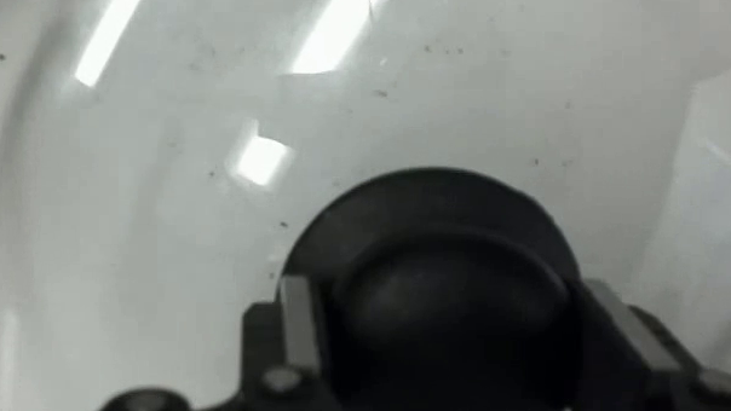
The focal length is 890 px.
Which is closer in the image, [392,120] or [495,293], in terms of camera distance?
[495,293]

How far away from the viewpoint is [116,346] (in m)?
0.282

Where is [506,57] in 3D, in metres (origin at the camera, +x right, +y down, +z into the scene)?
(0.041, -0.044, 0.273)

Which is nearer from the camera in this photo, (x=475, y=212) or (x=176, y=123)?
(x=475, y=212)

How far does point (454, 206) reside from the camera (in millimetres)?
172

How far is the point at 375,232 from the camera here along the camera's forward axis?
0.168 m

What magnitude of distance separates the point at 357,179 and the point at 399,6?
0.053 metres

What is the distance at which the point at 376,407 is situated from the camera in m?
0.158

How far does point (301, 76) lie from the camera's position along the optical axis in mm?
268

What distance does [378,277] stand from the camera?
0.161 meters

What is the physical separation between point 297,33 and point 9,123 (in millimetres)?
92

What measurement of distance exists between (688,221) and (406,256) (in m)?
0.157

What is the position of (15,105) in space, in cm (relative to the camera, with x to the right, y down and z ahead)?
(-10.7, -3.1, 26.2)

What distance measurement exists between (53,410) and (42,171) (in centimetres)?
8.1

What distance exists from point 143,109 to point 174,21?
0.092 ft

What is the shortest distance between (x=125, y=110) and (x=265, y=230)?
0.057 m

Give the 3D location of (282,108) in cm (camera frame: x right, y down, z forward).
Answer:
(-2.6, -3.0, 27.0)

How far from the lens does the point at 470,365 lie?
160 millimetres

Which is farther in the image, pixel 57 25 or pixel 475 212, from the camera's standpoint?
pixel 57 25

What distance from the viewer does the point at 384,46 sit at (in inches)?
10.58

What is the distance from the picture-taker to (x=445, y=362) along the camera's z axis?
15.9 centimetres
